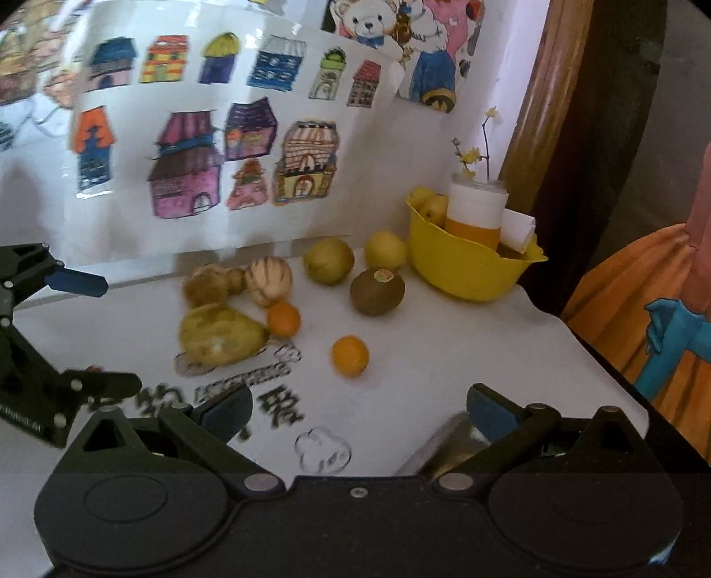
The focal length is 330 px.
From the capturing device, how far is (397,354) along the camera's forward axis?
0.334m

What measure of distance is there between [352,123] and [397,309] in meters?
0.234

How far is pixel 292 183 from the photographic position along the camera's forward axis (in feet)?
1.188

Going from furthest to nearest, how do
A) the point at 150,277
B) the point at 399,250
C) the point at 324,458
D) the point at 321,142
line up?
1. the point at 399,250
2. the point at 321,142
3. the point at 150,277
4. the point at 324,458

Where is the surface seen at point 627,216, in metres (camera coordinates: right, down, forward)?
(0.532, -0.180, 0.482)

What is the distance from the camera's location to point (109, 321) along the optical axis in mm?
260

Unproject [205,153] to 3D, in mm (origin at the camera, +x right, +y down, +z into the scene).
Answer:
(-153, -153, 280)

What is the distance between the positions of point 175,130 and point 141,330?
194 millimetres

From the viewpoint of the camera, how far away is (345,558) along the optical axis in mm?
37

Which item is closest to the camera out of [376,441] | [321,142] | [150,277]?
[376,441]

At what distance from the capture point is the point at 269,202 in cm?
35.7

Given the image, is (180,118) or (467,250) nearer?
(180,118)

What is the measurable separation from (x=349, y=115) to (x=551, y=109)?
314 mm

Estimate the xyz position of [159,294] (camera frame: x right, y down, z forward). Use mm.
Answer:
(-216, -14, 312)

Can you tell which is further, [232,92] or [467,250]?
[467,250]

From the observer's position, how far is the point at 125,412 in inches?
7.88

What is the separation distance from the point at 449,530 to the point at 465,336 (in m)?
0.360

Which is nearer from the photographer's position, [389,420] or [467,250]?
[389,420]

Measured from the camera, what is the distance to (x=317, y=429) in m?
0.244

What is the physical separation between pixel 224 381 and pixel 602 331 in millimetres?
717

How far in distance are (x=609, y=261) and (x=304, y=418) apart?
65.4 cm

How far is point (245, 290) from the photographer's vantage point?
355mm

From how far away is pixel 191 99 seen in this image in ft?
0.773
